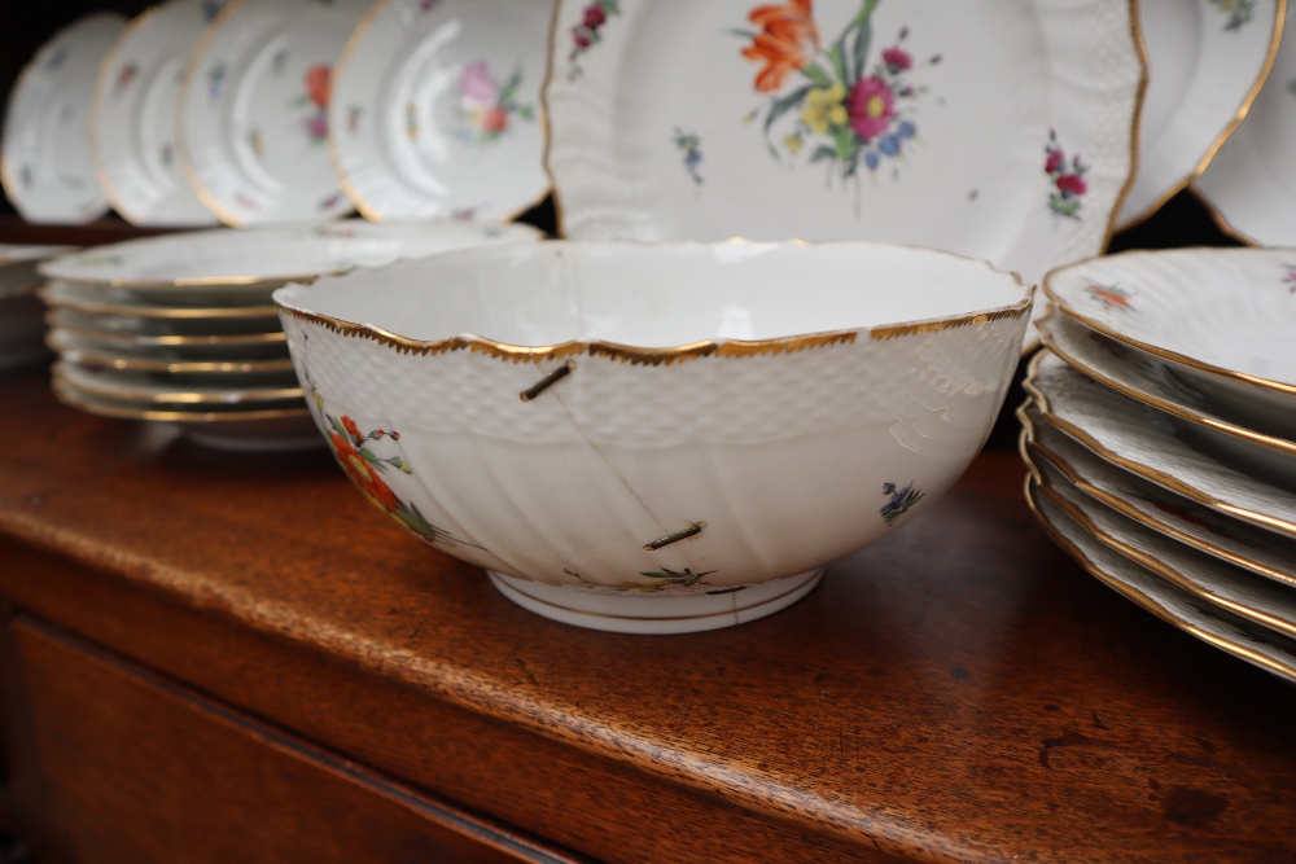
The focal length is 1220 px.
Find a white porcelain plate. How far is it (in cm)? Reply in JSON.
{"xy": [262, 258], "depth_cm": 63.7}
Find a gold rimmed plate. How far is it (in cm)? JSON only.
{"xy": [214, 424], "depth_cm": 52.9}
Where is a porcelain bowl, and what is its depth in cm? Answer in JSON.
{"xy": [657, 412], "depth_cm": 32.1}
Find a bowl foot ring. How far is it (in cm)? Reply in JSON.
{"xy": [655, 604], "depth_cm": 38.5}
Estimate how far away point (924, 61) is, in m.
0.53
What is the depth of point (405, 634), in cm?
39.7
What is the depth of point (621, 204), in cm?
58.5
